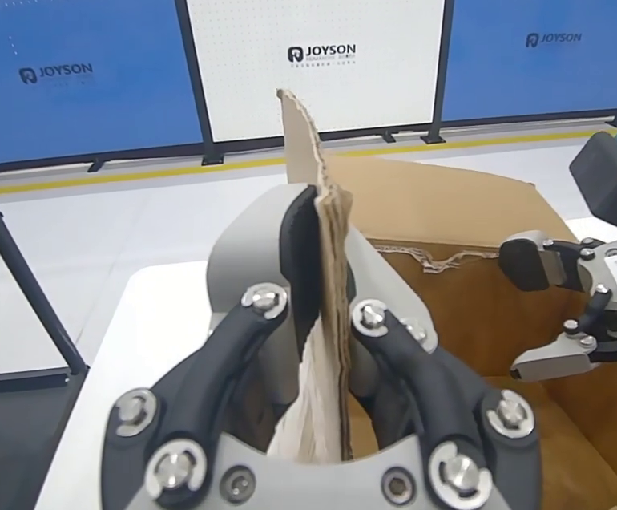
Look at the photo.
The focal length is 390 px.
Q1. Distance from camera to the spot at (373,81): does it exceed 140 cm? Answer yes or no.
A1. yes

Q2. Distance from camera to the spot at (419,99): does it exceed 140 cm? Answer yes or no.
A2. yes

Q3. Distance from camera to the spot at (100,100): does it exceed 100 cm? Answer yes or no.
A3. yes

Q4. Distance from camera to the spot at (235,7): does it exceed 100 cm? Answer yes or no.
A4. yes

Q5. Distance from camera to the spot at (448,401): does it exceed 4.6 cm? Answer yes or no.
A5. yes

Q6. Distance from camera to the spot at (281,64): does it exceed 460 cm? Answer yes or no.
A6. no

